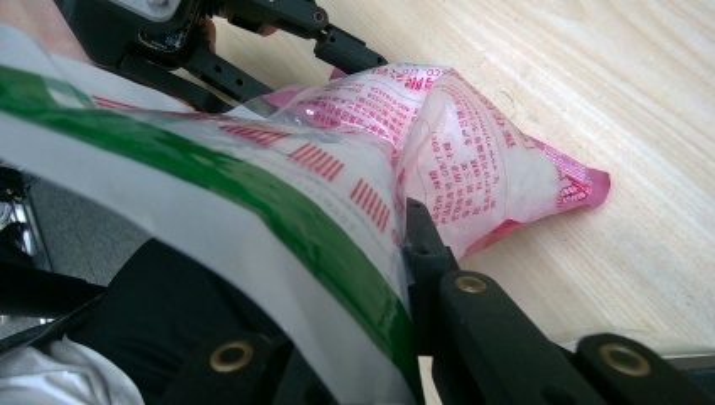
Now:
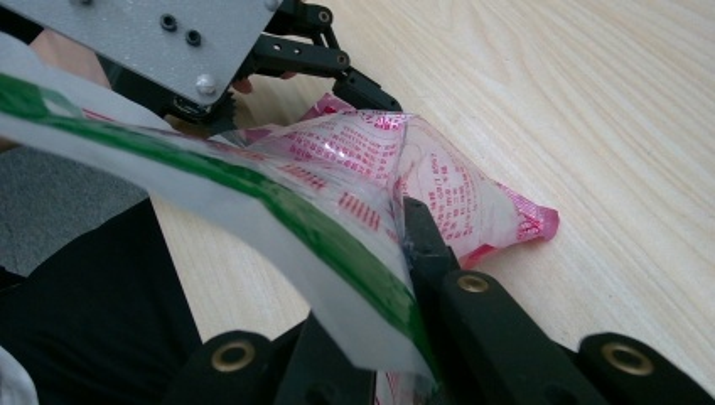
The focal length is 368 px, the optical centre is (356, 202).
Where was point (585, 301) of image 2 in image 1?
[713, 259]
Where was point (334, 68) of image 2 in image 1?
moved
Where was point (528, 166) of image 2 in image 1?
[620, 112]
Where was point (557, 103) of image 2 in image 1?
[648, 32]
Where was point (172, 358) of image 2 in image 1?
hidden
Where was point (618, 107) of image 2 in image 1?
out of view
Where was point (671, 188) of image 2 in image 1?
out of view
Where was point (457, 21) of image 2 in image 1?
out of view
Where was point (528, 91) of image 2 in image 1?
[610, 25]
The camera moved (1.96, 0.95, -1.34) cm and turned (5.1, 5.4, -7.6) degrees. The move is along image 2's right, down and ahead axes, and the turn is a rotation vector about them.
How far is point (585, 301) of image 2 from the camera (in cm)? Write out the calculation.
Same point in image 1: (713, 259)
Lens distortion: small
Corrected for the turn = (713, 259) rotated by (-5.1, -5.4, 7.6) degrees = (646, 329)
Disparity in x = 646 - 585 = 61 px
Pixels from centre = 646 - 356 = 290 px
Depth = (focal length · move right - pixels from centre · move ahead) / disparity = (368 · 1.96 - 290 · (-1.34)) / 61 = (721.28 - (-388.6)) / 61 = 1109.88 / 61 = 18.2 cm
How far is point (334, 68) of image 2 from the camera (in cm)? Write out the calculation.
Same point in image 1: it moved, so can't triangulate
Estimated depth ≈ 18.0 cm
